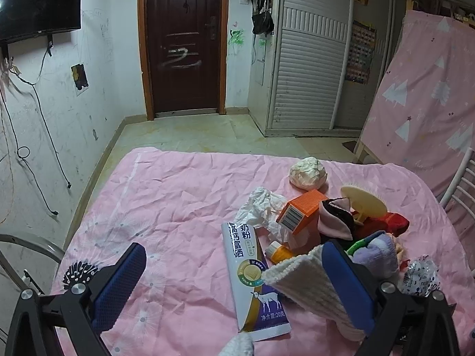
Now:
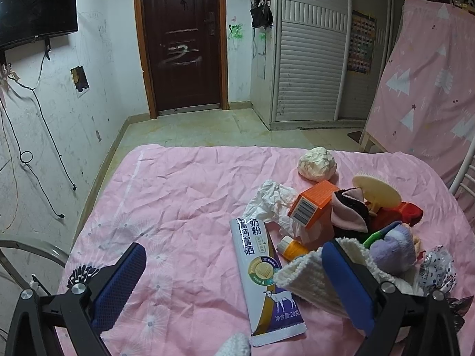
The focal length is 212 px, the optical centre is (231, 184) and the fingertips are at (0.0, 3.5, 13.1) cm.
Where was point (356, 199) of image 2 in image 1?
[342, 208]
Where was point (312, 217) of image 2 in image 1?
[299, 224]
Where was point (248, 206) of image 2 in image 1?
[239, 211]
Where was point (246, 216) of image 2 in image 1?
[237, 221]
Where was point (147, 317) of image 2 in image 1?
[140, 312]
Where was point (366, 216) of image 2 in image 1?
[351, 225]
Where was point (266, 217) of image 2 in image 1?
[256, 223]
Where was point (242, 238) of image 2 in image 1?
[233, 241]
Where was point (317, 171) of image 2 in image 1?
[307, 180]
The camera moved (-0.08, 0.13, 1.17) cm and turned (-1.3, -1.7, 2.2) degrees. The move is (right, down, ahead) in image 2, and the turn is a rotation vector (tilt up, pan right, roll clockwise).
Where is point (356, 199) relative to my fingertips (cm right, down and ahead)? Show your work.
Match in image 1: (342, 208)
Lens distortion: too large to triangulate
Depth by eye: about 17.6 cm
Right of the camera: about 11.8 cm
Down from the camera: about 1.4 cm
From the fingertips = (right, down, depth) - fingertips = (11.8, 1.4, 17.6) - (0.0, 3.5, 13.1) = (11.8, -2.1, 4.5) cm
If I closed now, would that point be between the fingertips? no
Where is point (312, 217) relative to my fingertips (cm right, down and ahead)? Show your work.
Match in image 1: (299, 224)
Lens distortion: small
Without the rotation = (299, 224) rotated by (1.3, 1.7, -2.2) degrees = (307, 217)
Shift in x = 307 - 312 = -5 px, too small to triangulate
Depth by eye: about 17.1 cm
Right of the camera: about 6.9 cm
Down from the camera: about 2.9 cm
From the fingertips = (right, down, depth) - fingertips = (6.9, 2.9, 17.1) - (0.0, 3.5, 13.1) = (6.9, -0.6, 4.0) cm
If I closed now, would that point be between the fingertips? no
